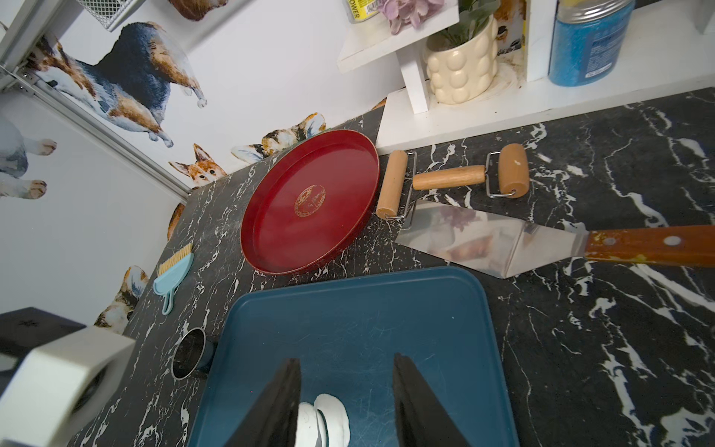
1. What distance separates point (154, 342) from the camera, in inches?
Approximately 20 in.
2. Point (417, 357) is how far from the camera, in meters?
I'd estimate 0.26 m.
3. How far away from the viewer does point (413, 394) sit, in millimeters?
Approximately 71 mm.
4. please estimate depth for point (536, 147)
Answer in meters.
About 0.32 m.
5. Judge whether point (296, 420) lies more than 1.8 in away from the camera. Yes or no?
Yes
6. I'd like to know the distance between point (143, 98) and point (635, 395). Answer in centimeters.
That's roughly 91 cm.
